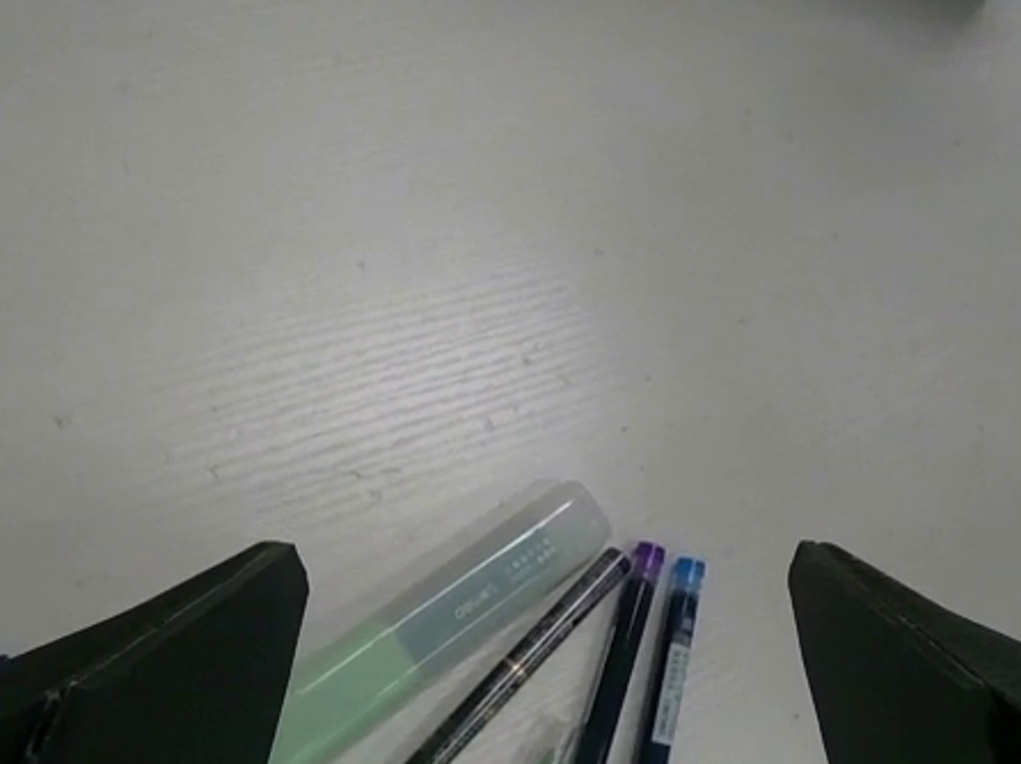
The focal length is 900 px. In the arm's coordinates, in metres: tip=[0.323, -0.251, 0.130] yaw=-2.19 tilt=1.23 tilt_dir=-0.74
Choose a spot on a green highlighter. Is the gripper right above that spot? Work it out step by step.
Green highlighter: at (346, 687)
Spot straight below the gripper: (426, 645)
Error right in the image ≈ -0.021 m
Error up in the image ≈ -0.011 m
Image right, in the arm's axes = (cos(yaw), sin(yaw)) = (cos(-2.19), sin(-2.19)) = (-0.580, -0.814)
Image up, in the arm's axes = (-sin(yaw), cos(yaw)) = (0.814, -0.580)
Move = error right * image right + error up * image up = -0.021 * (-0.580, -0.814) + (-0.011) * (0.814, -0.580) = (0.003, 0.023) m
New position = tip + move = (0.323, -0.251) + (0.003, 0.023) = (0.326, -0.228) m
Length of the move = sqrt(0.003^2 + 0.023^2) = 0.023 m
Lined up (within 0.02 m)? 0.023 >= 0.02, so no
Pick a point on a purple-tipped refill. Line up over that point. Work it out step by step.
Purple-tipped refill: at (596, 739)
Spot straight below the gripper: (426, 645)
Error right in the image ≈ 0.050 m
Error up in the image ≈ -0.026 m
Image right, in the arm's axes = (cos(yaw), sin(yaw)) = (cos(-2.19), sin(-2.19)) = (-0.580, -0.814)
Image up, in the arm's axes = (-sin(yaw), cos(yaw)) = (0.814, -0.580)
Move = error right * image right + error up * image up = 0.050 * (-0.580, -0.814) + (-0.026) * (0.814, -0.580) = (-0.050, -0.026) m
New position = tip + move = (0.323, -0.251) + (-0.050, -0.026) = (0.273, -0.277) m
Length of the move = sqrt((-0.050)^2 + (-0.026)^2) = 0.056 m
Already lined up (within 0.02 m)? 0.056 >= 0.02, so no
